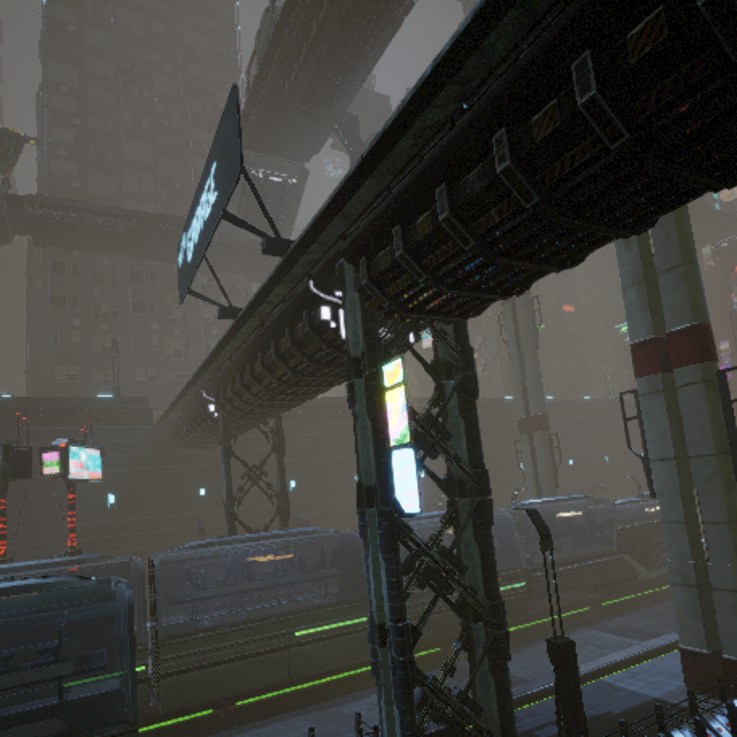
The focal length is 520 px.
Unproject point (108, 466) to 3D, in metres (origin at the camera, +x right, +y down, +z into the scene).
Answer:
(-16.65, 6.40, 31.98)

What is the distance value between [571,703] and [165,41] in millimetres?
63799

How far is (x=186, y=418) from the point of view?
95.6 feet

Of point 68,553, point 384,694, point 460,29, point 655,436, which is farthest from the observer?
point 68,553

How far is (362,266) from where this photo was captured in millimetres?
10871

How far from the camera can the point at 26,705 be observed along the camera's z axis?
45.2ft

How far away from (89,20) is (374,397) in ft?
191

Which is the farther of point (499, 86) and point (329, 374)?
point (329, 374)

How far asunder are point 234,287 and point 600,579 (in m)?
40.6

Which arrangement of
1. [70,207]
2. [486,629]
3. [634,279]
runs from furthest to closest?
[70,207], [634,279], [486,629]

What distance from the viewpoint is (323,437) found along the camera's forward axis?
39691 mm

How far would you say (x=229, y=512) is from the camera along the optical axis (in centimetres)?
2230

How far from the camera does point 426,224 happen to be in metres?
9.15

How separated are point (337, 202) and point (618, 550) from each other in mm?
25084

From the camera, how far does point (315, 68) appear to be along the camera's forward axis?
92.7 feet

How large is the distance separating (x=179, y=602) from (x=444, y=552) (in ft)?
36.6

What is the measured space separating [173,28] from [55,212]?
103 feet

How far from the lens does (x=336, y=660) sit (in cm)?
1853

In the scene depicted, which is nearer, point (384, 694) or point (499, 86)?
point (499, 86)

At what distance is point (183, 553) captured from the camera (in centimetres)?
3269

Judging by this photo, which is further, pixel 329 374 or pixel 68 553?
pixel 68 553

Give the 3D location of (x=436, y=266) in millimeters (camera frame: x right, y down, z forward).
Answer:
(1218, -1793, 9714)

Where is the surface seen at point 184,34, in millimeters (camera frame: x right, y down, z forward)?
(-18945, -33727, 56097)
